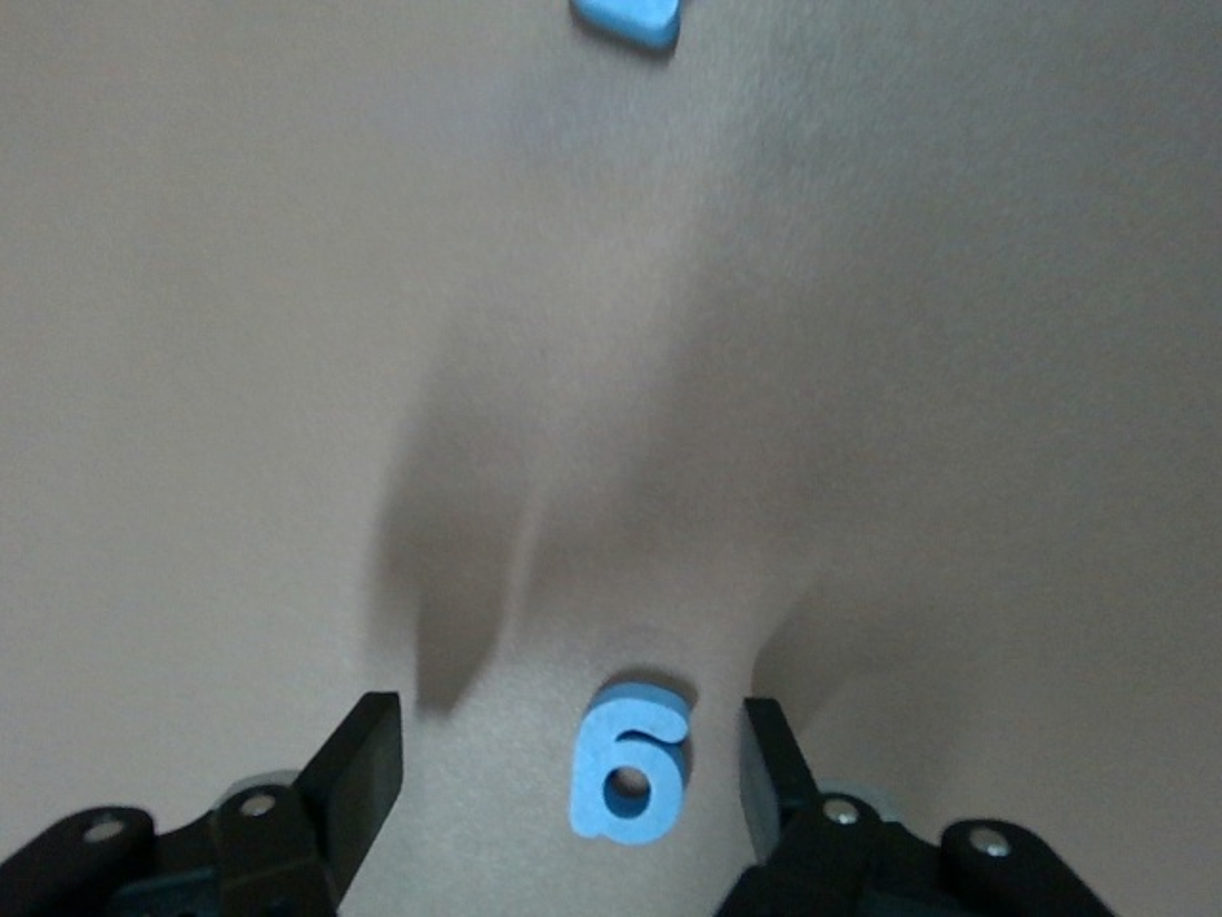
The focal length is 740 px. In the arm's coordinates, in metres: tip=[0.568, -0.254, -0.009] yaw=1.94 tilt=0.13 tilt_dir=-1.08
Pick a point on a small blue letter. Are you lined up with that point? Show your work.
Small blue letter: pixel (634, 726)
Going straight down, the gripper lands at: (570, 746)
Gap right in the image ≈ 0.015 m
Gap up in the image ≈ 0.009 m
Image right, in the arm's axes = (cos(yaw), sin(yaw)) = (cos(1.94), sin(1.94)) = (-0.361, 0.933)
Image up, in the arm's axes = (-sin(yaw), cos(yaw)) = (-0.933, -0.361)
Move = gap right × image right + gap up × image up = 0.015 × (-0.361, 0.933) + 0.009 × (-0.933, -0.361) = (-0.014, 0.011) m
Goal = tip + move = (0.568, -0.254) + (-0.014, 0.011) = (0.554, -0.243) m
Distance to move = √((-0.014)² + 0.011²) = 0.018 m
Lined up (within 0.02 m)? 0.018 < 0.02, so yes
